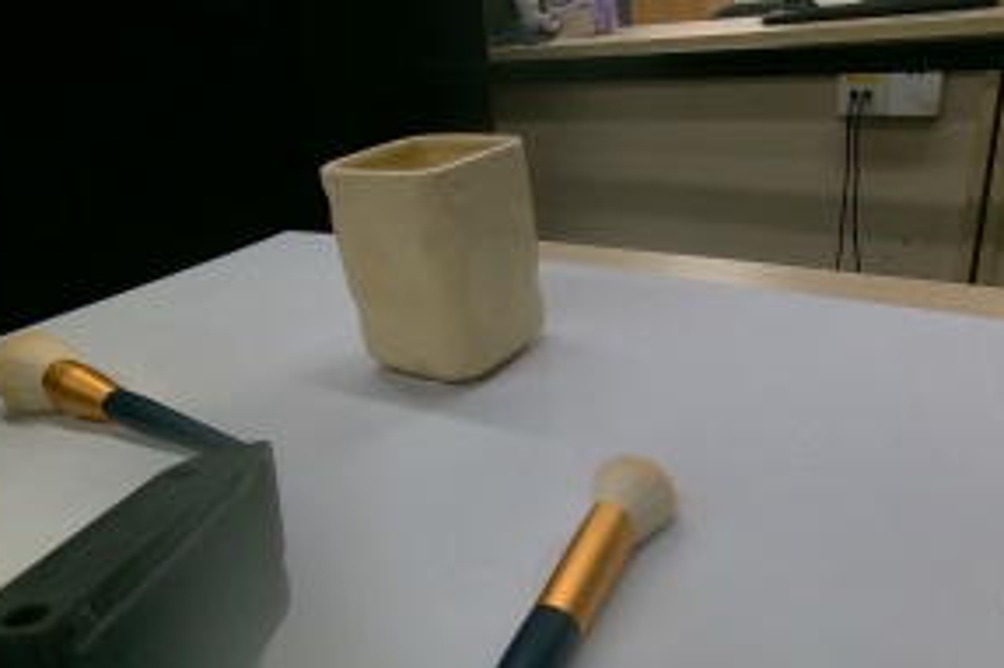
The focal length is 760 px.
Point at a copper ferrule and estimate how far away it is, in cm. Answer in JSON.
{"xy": [599, 550], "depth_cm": 23.8}
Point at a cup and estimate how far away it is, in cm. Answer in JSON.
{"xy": [428, 194], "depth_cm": 33.5}
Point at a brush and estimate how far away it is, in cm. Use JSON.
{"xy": [634, 505], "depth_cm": 25.4}
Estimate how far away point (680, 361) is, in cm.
38.7
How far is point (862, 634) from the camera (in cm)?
21.9
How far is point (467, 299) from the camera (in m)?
0.365
